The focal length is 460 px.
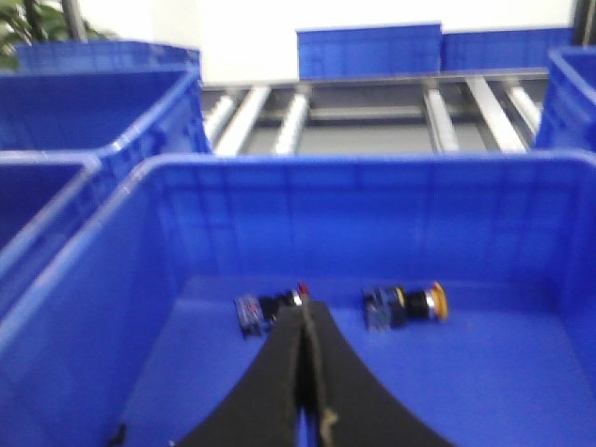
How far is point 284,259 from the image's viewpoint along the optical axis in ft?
1.709

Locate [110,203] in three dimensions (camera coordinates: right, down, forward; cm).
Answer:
(-16.4, -1.8, 40.5)

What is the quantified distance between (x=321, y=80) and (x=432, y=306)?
2.586 feet

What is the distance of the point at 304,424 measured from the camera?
0.099 meters

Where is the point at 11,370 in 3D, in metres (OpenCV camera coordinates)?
(-0.174, 0.089, 0.284)

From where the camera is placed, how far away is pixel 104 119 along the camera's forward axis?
81.5 cm

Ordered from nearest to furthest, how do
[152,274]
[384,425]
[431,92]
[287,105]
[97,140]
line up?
1. [384,425]
2. [152,274]
3. [97,140]
4. [431,92]
5. [287,105]

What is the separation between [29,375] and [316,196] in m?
0.282

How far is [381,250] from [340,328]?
9.3 centimetres

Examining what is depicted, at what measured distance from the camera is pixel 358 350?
45.3 cm

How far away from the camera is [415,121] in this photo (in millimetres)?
1079

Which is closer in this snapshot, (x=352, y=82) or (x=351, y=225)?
(x=351, y=225)

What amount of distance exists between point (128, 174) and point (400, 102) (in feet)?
2.436

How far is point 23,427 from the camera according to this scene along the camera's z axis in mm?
294

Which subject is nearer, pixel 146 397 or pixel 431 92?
pixel 146 397

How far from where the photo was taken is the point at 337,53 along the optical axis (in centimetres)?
141.2

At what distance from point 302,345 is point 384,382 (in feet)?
1.177

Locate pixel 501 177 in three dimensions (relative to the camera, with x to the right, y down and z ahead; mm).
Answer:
(188, -43, 431)

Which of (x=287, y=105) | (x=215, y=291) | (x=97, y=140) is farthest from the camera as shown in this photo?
(x=287, y=105)

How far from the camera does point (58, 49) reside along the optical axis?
1.492 metres

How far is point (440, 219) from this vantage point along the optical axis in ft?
1.529

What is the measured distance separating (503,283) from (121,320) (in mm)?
388

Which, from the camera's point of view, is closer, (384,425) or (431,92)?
(384,425)
